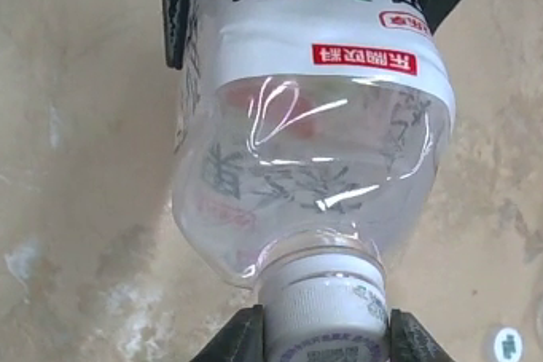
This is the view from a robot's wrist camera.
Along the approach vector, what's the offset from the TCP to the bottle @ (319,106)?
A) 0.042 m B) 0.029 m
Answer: A)
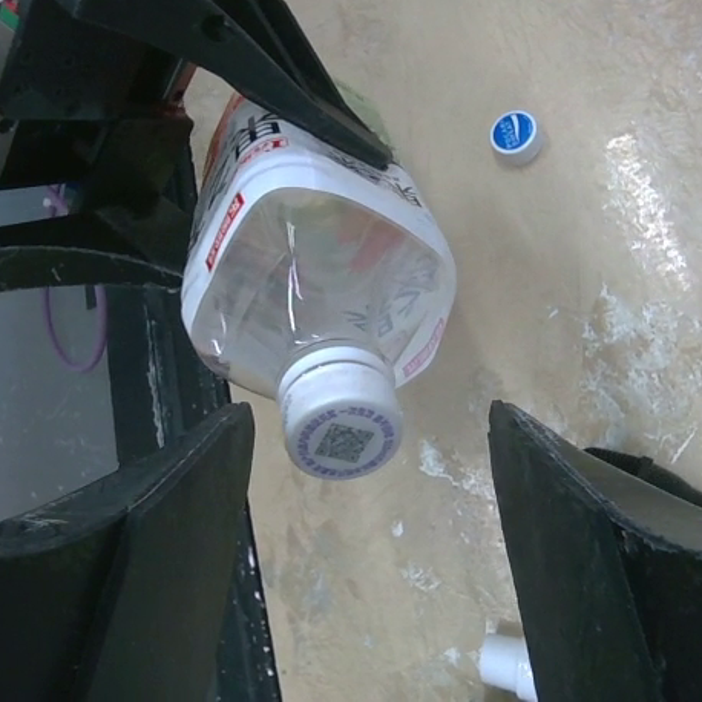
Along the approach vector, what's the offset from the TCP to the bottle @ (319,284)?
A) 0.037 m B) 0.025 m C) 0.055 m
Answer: A)
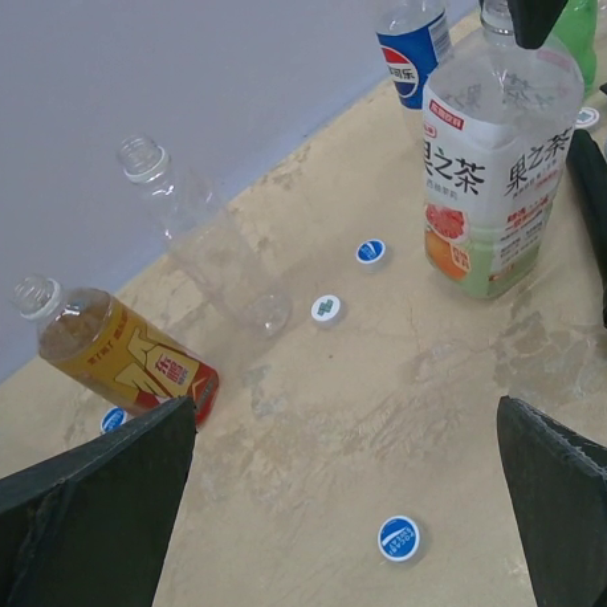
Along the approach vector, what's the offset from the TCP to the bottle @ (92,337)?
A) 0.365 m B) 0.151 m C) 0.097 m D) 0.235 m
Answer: B)
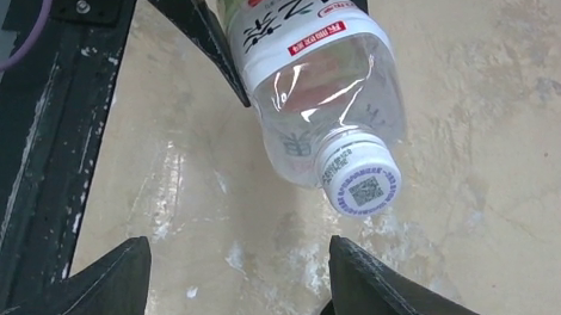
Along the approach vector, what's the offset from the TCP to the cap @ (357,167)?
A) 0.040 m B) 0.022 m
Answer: A)
